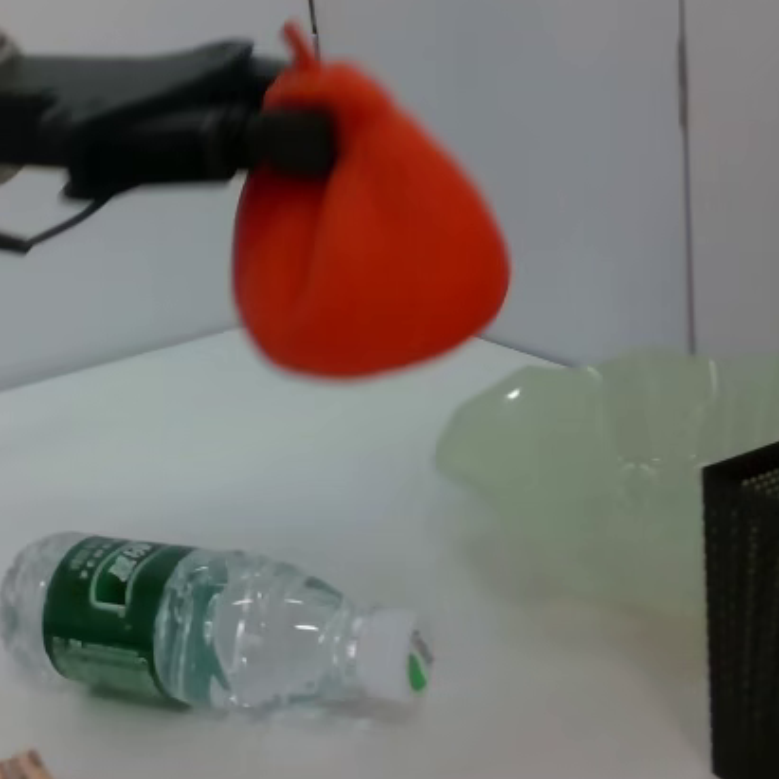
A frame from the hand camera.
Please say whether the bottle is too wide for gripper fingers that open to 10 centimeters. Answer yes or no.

no

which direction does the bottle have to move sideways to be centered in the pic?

right

